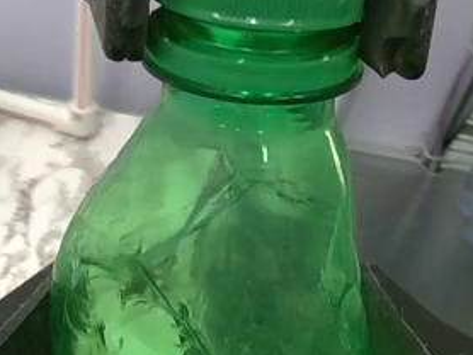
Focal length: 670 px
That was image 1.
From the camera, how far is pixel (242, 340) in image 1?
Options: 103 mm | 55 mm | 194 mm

103 mm

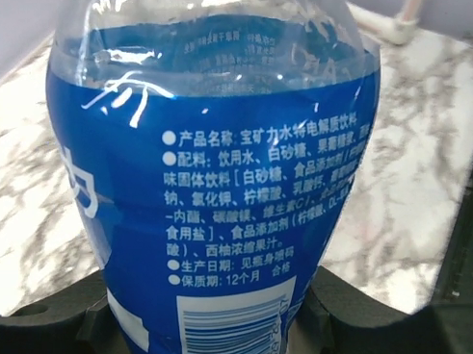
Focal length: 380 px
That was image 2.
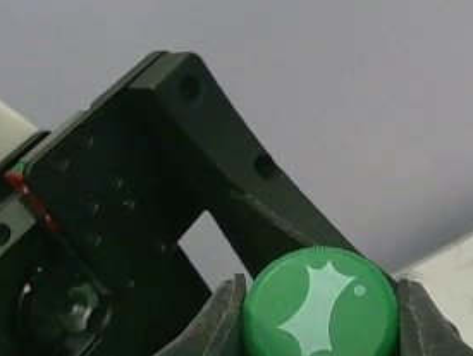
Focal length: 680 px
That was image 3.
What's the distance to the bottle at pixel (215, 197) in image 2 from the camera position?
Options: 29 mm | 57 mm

57 mm

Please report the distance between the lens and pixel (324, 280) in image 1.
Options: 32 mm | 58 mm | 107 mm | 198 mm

107 mm

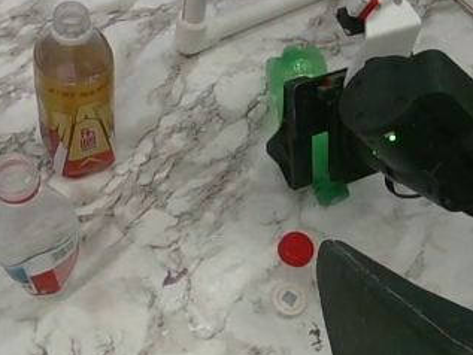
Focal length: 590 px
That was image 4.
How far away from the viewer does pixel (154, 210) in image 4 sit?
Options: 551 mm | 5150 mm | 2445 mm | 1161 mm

551 mm

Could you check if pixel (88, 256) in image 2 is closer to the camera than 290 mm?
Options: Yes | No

No

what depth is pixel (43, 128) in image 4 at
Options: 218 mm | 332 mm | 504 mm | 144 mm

504 mm

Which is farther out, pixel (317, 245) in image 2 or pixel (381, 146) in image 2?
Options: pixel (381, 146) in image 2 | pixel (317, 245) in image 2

pixel (381, 146) in image 2

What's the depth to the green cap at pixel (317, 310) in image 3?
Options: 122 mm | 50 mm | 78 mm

122 mm

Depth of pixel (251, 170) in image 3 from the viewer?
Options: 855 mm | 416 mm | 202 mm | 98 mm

202 mm

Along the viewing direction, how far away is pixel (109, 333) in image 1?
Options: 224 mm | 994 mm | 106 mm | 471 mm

106 mm

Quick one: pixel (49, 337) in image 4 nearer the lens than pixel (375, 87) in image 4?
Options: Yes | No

No

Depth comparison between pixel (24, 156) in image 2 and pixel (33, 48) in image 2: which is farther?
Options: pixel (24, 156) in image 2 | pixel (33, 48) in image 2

pixel (33, 48) in image 2

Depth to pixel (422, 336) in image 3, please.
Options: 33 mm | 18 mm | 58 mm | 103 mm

103 mm

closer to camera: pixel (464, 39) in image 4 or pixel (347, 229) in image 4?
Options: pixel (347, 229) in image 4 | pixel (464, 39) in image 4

pixel (347, 229) in image 4

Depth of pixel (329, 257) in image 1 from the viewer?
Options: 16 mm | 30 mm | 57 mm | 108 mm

108 mm

